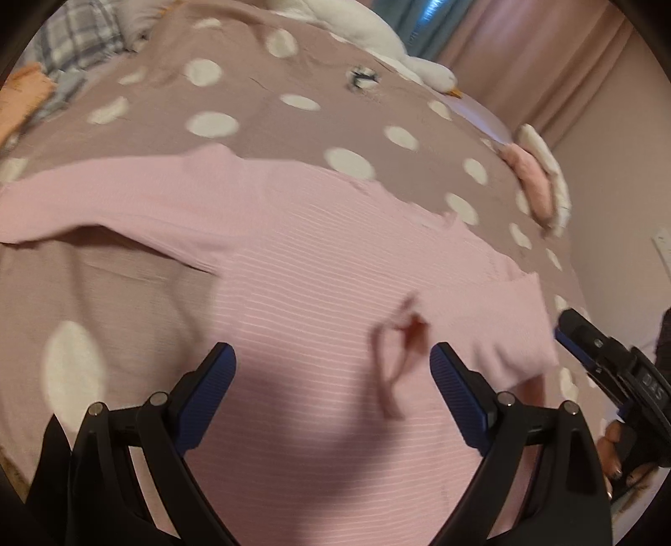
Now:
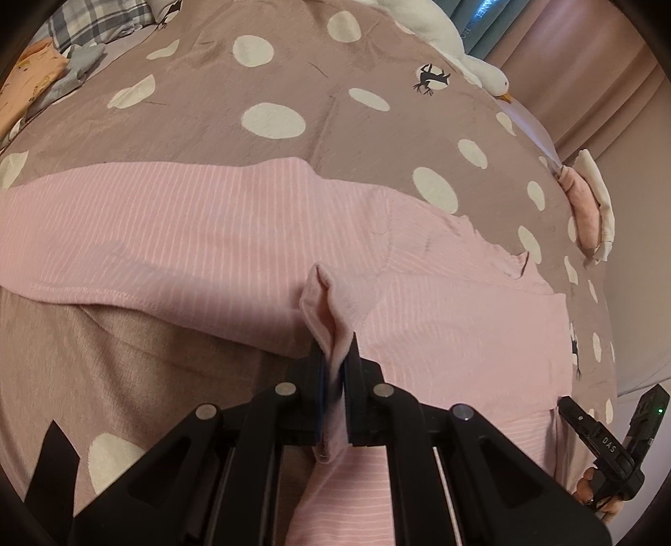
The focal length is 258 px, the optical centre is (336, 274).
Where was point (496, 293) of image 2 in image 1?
[407, 238]
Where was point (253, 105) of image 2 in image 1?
[198, 115]
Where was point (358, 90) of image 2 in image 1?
[290, 95]
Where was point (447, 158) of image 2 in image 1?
[370, 141]
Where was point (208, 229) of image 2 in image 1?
[156, 194]
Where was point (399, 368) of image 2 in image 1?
[287, 281]
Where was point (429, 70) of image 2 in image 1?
[358, 71]
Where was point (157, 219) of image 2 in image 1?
[123, 191]
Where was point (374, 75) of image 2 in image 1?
[308, 82]
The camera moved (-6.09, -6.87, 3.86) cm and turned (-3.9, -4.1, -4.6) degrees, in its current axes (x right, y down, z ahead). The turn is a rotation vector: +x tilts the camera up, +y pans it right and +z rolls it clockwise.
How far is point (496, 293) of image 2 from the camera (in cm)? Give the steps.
In image 1: (407, 238)
Lens distortion: too large to triangulate
Estimated depth ~ 22.0 cm
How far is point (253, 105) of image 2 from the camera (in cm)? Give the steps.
In image 1: (198, 115)
Lens distortion: too large to triangulate
Estimated depth ~ 22.5 cm
